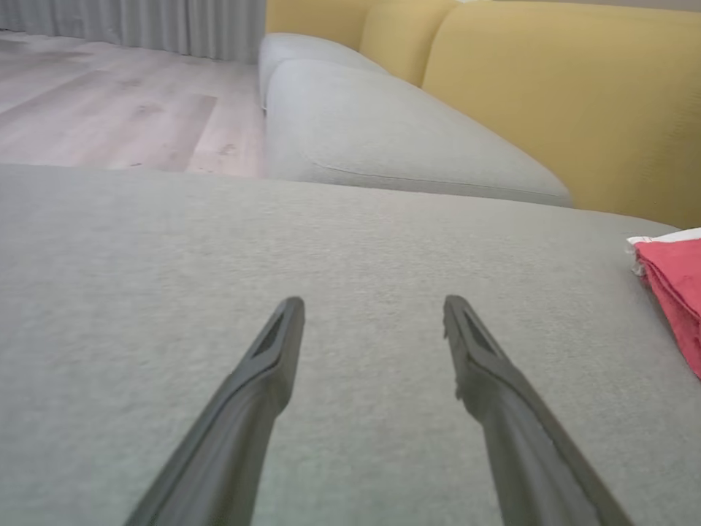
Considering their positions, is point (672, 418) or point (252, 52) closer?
point (672, 418)

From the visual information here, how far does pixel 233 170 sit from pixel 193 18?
2.558 metres

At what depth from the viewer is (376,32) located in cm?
212.7

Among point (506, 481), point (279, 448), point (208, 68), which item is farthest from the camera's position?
point (208, 68)

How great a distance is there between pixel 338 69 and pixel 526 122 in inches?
25.59

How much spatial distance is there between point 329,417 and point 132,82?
2503mm

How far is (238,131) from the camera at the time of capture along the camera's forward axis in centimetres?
164.3

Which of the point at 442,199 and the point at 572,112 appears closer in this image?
the point at 442,199

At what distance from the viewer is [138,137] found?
1.406 meters

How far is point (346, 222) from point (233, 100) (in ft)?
6.937

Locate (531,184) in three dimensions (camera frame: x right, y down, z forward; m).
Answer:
(0.332, -0.144, 0.641)

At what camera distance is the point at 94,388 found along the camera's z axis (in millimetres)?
147

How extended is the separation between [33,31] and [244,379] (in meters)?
4.119

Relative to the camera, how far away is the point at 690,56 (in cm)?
54.2

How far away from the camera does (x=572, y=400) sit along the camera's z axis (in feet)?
0.580

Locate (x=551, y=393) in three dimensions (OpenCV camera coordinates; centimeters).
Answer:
(10.7, 6.9, 17.9)

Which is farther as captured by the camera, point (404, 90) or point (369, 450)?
point (404, 90)

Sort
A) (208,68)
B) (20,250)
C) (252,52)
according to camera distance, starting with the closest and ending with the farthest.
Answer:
(20,250), (208,68), (252,52)

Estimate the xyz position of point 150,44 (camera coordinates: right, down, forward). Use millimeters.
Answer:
(-1647, -1808, 3045)

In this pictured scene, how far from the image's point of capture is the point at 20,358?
0.501ft

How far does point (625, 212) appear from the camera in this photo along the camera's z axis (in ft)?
2.134

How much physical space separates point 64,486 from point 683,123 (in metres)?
0.850

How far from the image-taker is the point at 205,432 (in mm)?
64
